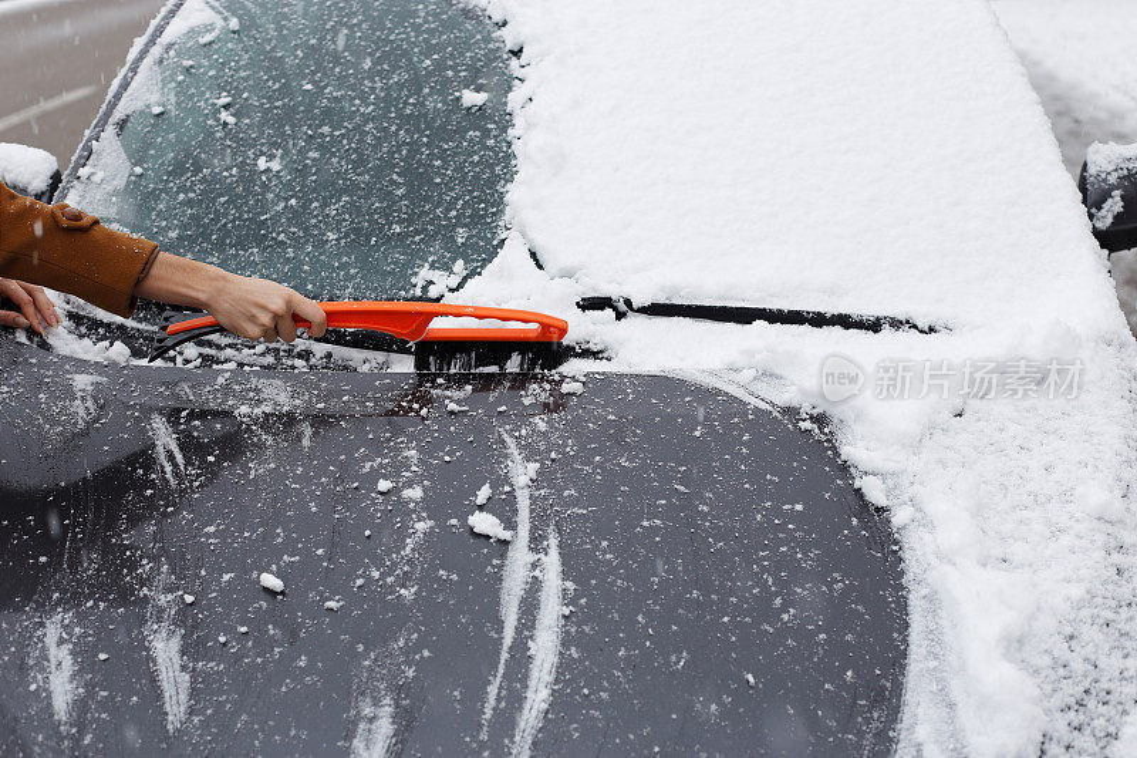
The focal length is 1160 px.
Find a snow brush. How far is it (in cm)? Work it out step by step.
Pixel: (419, 334)
Opposite edges: (166, 323), (562, 337)
Size in pixels = √((562 − 166)² + (337 − 323)²) = 396 px
Actual size ≈ 49.4 cm
Depth = focal length × actual size / size in pixels = 1160 × 49.4 / 396 = 144.7 cm
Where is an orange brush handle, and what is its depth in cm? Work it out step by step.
Pixel: (422, 317)
Opposite edges: (169, 326), (567, 326)
Size in pixels = 567 − 169 = 398 px
Actual size ≈ 49.2 cm
Depth = focal length × actual size / size in pixels = 1160 × 49.2 / 398 = 143.4 cm
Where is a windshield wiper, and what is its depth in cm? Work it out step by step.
Pixel: (759, 316)
Opposite edges: (577, 302), (944, 327)
Size in pixels = √((944 − 577)² + (327 − 302)²) = 368 px
Actual size ≈ 46.5 cm
Depth = focal length × actual size / size in pixels = 1160 × 46.5 / 368 = 146.6 cm
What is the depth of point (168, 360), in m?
1.495
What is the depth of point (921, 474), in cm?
129.1
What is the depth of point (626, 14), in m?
1.833
